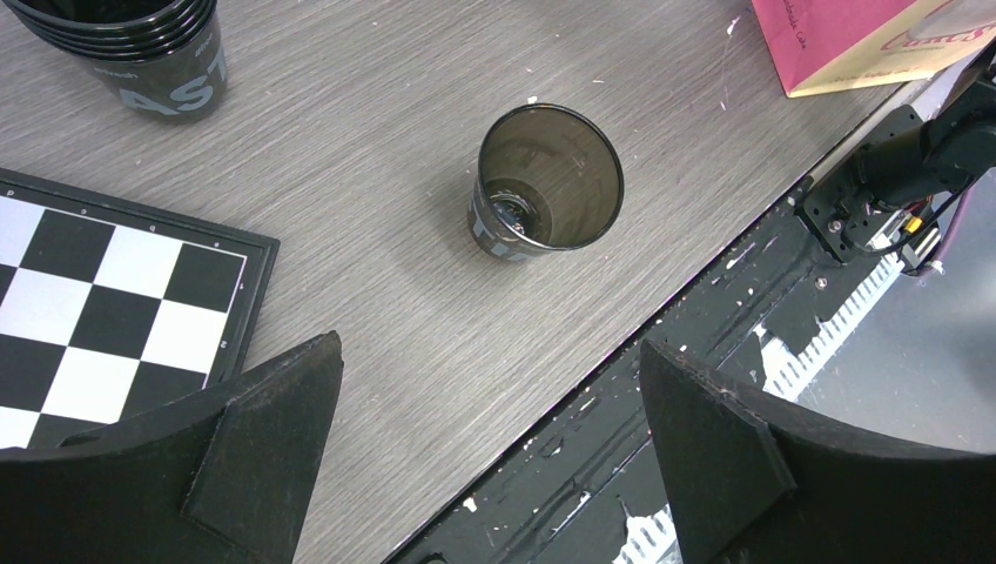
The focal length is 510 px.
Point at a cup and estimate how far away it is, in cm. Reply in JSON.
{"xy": [544, 208], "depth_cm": 36.6}
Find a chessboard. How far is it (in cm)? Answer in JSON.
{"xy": [133, 281], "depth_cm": 28.4}
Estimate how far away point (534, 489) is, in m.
0.346
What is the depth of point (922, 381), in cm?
46.0
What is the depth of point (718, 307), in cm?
41.4
